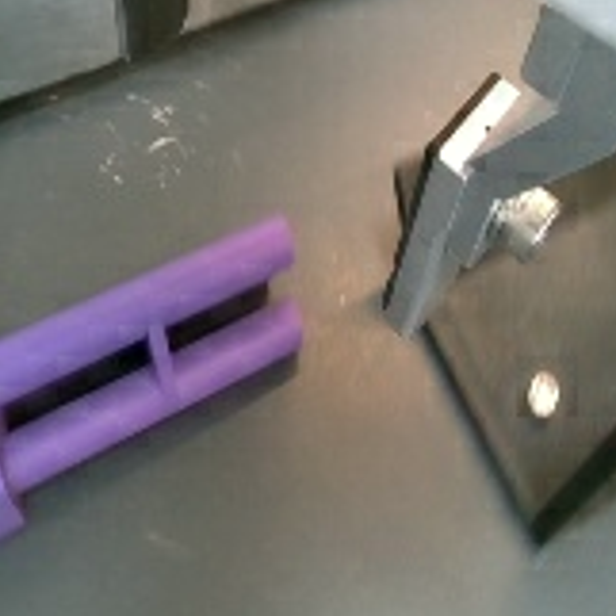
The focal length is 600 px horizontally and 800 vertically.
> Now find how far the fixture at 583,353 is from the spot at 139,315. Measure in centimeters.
16.4
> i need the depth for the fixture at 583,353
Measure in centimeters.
23.8
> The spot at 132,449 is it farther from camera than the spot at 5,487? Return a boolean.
true
